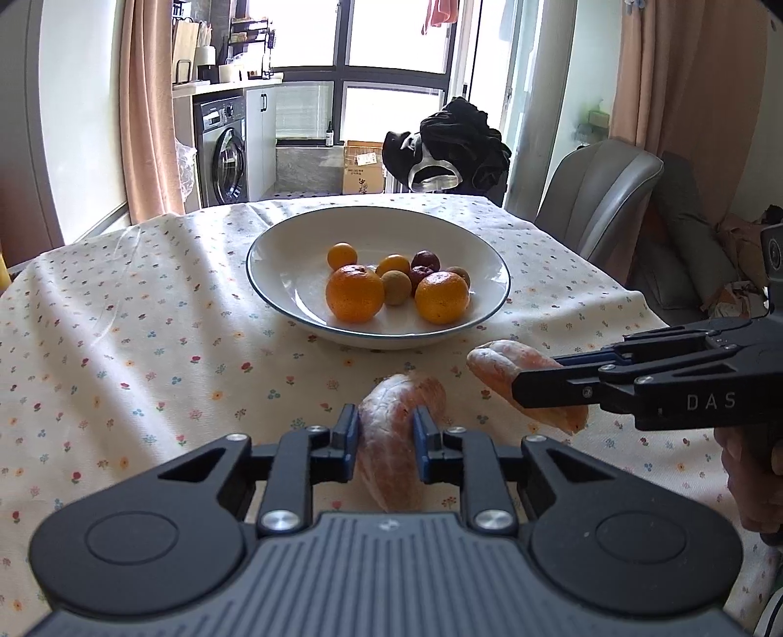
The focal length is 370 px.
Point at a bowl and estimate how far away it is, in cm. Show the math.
Pixel: (495, 294)
Opposite edges: (246, 267), (509, 289)
Size in the image = √((509 - 246)² + (289 - 267)²) = 264 px
Physical size ≈ 19.3 cm
Distance = focal length · physical size / size in the image = 370 · 19.3 / 264 = 27.0 cm
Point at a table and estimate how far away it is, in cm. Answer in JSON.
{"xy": [147, 353], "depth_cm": 21.9}
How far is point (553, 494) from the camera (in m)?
0.06
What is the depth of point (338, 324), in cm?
25.3
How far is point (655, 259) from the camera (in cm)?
106.0
